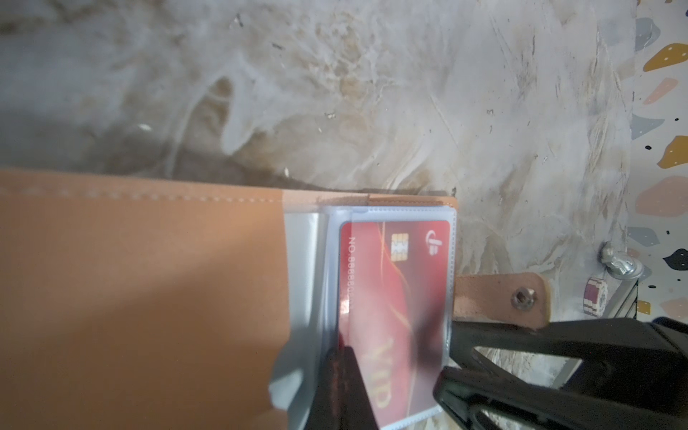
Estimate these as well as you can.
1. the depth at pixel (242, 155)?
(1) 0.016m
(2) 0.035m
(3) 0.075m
3
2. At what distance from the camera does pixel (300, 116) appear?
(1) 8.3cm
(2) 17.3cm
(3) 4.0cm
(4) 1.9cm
1
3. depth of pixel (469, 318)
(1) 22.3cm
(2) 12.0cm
2
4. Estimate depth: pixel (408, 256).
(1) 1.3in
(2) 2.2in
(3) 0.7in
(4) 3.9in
4
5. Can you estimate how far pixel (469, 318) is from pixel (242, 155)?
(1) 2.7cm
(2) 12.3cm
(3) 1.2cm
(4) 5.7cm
2
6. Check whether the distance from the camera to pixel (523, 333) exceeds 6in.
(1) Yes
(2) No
2
